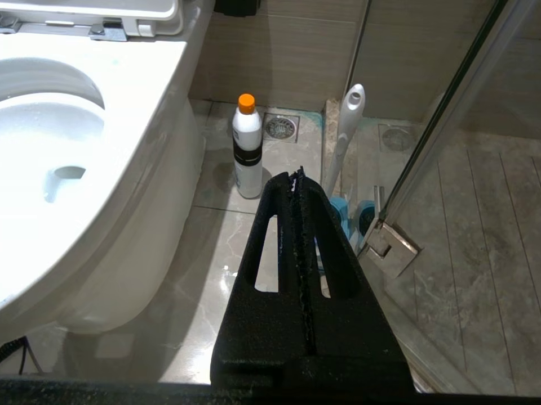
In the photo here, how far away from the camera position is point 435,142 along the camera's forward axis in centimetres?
35.0

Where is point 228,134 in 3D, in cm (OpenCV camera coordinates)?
(-11.9, -19.0, 101.0)

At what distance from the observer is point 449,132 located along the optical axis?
1.097 feet

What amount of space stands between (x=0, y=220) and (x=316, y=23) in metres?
0.755

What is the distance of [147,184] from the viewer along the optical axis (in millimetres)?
503

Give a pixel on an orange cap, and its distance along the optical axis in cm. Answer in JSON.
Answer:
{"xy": [247, 104], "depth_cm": 69.6}

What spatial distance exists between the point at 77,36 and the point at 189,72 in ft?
0.594

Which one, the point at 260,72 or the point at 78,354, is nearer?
the point at 78,354

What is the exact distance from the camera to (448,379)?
632mm

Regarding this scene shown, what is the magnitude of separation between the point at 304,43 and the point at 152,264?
2.060ft

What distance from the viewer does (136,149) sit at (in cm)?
44.6

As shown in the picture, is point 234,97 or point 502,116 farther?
point 234,97

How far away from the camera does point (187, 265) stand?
0.798m

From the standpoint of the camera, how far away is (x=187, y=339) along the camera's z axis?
717 mm

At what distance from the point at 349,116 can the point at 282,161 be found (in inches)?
20.19

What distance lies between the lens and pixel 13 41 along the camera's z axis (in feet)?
1.786

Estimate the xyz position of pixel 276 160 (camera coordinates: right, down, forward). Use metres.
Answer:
(0.013, -0.112, 0.972)

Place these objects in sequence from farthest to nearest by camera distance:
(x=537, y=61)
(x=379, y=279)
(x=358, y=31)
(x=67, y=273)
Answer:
(x=358, y=31) > (x=379, y=279) > (x=67, y=273) > (x=537, y=61)
